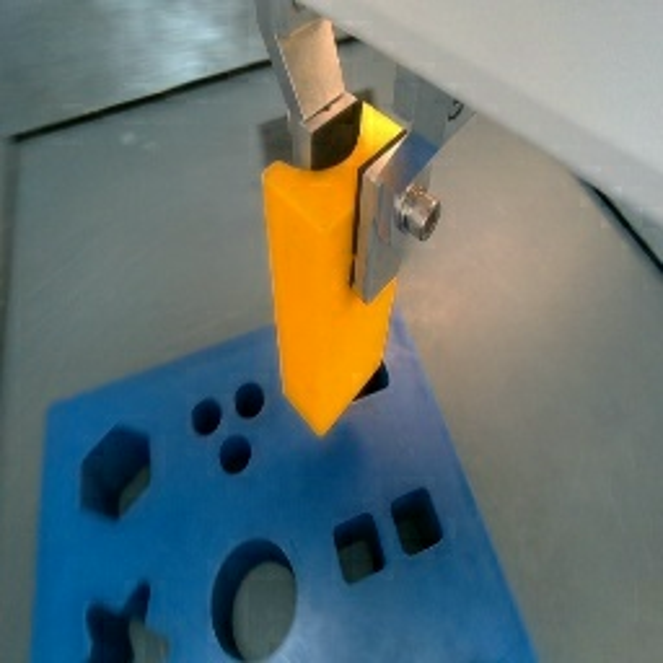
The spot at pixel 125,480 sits 10.8 inches from the camera.
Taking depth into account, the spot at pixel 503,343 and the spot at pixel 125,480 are 11.4 inches apart.
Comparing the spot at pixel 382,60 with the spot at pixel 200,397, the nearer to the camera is the spot at pixel 200,397.
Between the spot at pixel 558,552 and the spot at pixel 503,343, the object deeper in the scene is the spot at pixel 503,343.
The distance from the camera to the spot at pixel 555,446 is 11.2 inches.
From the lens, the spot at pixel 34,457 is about 11.3 inches away.
